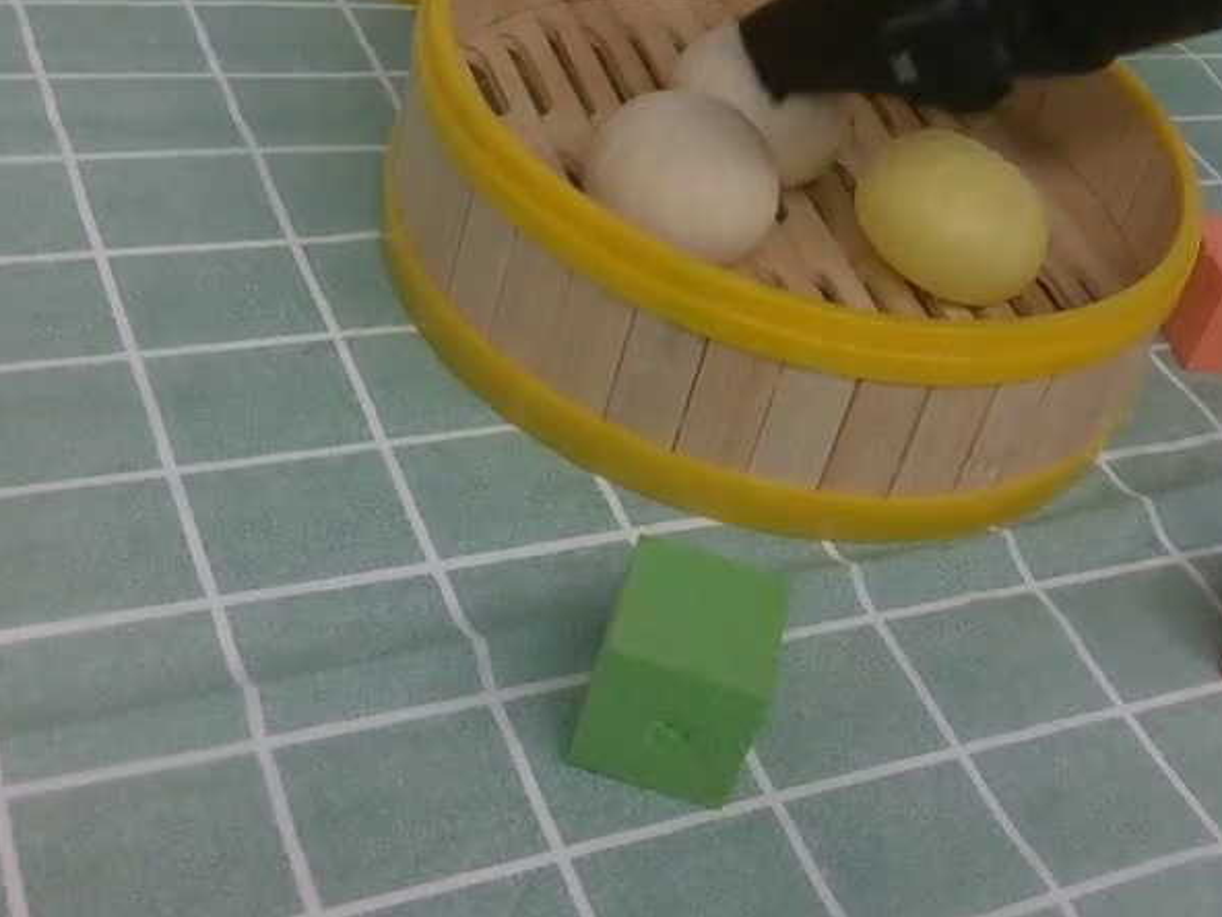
> i wonder if the yellow bun near (952, 215) is wider than 40 mm
Answer yes or no.
yes
